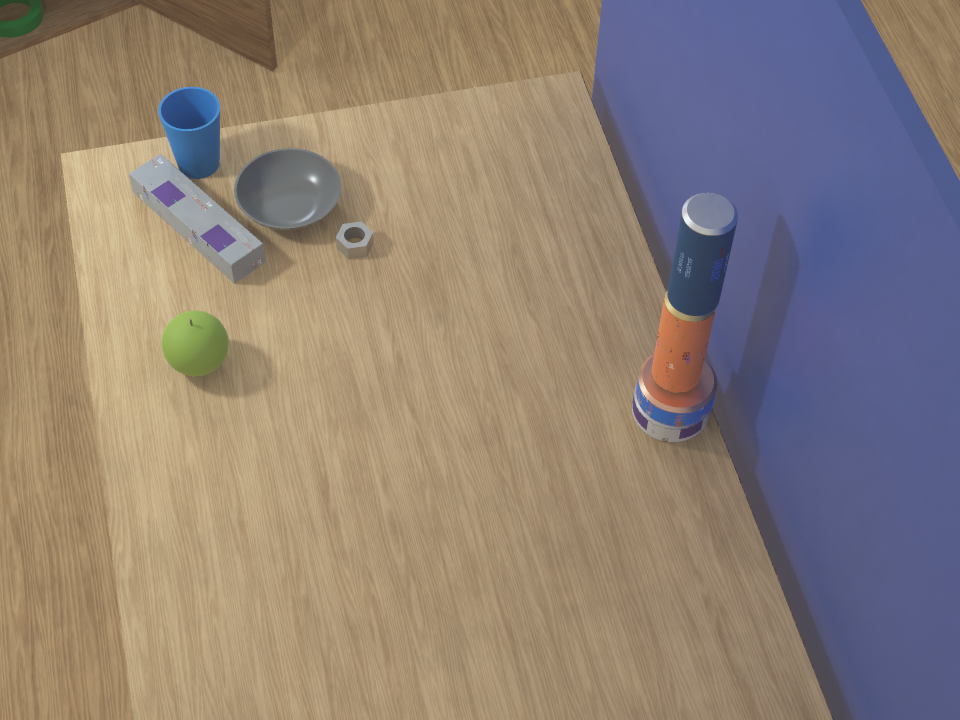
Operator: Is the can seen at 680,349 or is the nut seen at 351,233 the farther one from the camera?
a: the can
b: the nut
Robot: b
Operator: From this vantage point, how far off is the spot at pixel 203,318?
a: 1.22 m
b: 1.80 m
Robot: b
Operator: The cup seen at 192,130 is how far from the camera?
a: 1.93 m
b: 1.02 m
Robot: a
